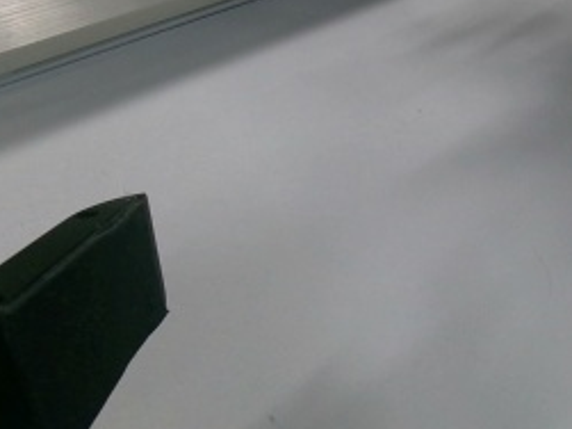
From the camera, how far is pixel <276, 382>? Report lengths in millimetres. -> It's 144 millimetres away.
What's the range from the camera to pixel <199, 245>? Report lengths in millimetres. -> I'd estimate 179 millimetres.
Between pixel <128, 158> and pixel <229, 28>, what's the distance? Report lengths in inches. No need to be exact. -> Best guess: 4 inches.
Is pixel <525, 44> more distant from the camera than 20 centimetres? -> yes
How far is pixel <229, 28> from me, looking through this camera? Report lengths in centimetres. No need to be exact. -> 28 centimetres or so.
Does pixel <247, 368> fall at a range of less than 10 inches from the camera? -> yes
